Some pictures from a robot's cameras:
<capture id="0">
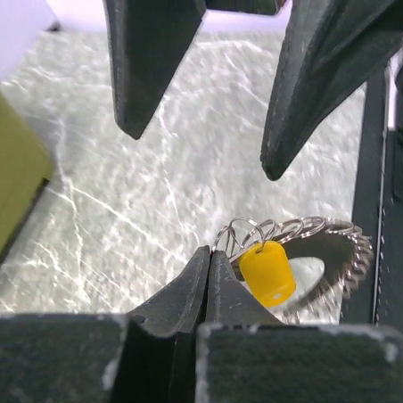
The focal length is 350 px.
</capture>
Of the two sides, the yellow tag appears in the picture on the right.
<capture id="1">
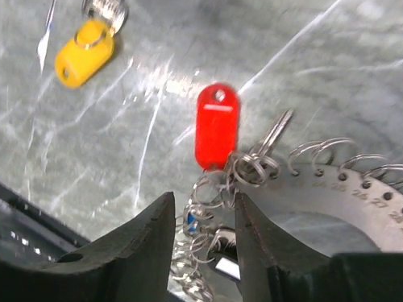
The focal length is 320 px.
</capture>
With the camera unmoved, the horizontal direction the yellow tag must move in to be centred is right.
